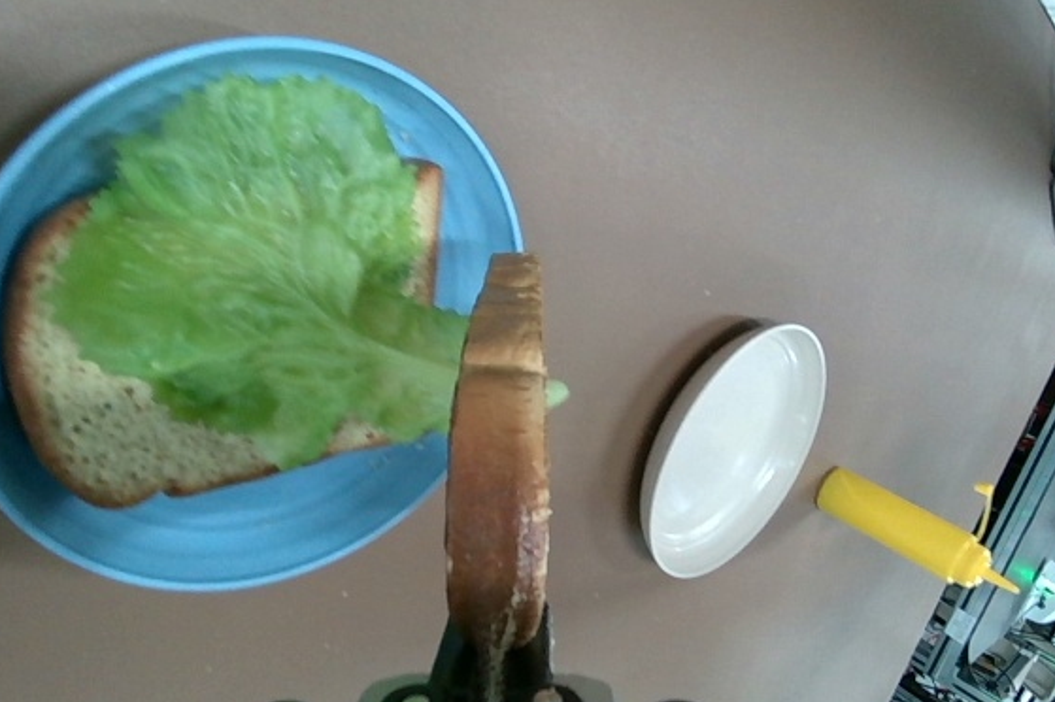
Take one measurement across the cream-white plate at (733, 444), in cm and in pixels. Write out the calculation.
Real size ≈ 19.8 cm
Opposite edges: (665, 569), (796, 325)
Size in pixels = √((796 - 665)² + (569 - 325)²) = 277 px
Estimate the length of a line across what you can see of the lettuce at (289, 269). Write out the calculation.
Real size ≈ 12.2 cm
Opposite edges: (214, 426), (369, 103)
Size in pixels = √((369 - 214)² + (426 - 103)²) = 358 px
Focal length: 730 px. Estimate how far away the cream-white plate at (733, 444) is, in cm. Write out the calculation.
Distance = focal length × real size / size in pixels = 730 × 19.8 / 277 = 52.2 cm
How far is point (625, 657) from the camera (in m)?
0.586
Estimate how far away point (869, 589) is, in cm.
101.8
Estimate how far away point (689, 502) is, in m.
0.545
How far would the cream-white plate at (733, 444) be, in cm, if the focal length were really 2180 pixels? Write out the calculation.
Distance = focal length × real size / size in pixels = 2180 × 19.8 / 277 = 155.8 cm
